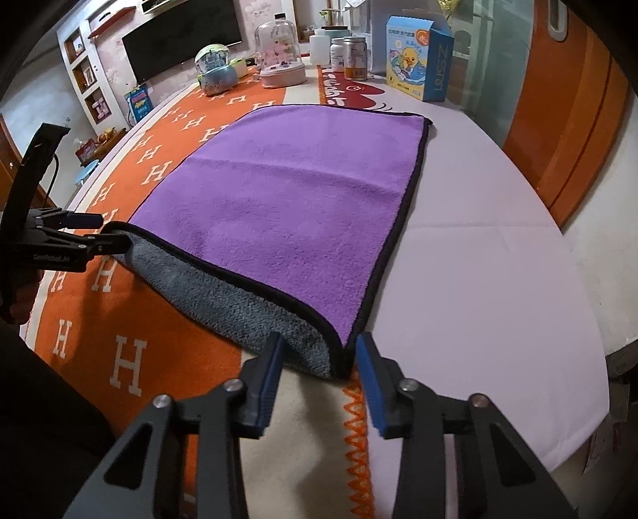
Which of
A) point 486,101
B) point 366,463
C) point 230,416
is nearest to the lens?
point 230,416

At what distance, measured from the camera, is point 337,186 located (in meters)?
0.212

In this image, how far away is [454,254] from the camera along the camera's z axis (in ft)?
0.562

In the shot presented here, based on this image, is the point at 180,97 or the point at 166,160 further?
the point at 180,97

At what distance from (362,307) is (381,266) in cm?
3.5

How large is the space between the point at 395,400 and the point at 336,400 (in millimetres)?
64

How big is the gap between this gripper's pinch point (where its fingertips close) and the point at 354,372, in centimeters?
2.9

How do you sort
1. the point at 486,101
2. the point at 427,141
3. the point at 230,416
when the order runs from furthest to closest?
the point at 486,101, the point at 427,141, the point at 230,416

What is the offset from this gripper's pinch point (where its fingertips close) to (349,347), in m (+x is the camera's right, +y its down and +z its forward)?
(0.015, 0.005, 0.004)

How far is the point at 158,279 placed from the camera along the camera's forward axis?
6.68 inches

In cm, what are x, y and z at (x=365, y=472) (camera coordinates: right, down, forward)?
(2.6, 11.1, 10.2)

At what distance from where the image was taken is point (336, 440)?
115 millimetres

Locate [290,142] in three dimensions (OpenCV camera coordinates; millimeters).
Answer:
(-36, -158, 262)

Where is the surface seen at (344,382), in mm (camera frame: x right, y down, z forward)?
(14, 63, 132)

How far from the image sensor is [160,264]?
170mm

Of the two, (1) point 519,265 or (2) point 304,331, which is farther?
(1) point 519,265

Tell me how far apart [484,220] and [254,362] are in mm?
222

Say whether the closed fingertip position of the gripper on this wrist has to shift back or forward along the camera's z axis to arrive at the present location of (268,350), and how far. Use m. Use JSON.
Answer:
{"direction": "back", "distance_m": 0.028}

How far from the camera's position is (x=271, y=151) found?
0.256m

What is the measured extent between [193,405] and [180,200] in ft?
0.759

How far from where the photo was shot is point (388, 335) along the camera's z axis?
5.72 inches

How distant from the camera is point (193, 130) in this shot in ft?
1.148

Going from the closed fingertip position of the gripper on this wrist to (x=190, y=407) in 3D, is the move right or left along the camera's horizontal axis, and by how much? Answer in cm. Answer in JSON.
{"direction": "left", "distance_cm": 4.7}

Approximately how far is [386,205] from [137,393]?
255 mm

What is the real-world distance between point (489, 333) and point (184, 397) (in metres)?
0.214

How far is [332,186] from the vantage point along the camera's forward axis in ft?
0.697

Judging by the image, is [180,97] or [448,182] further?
[180,97]
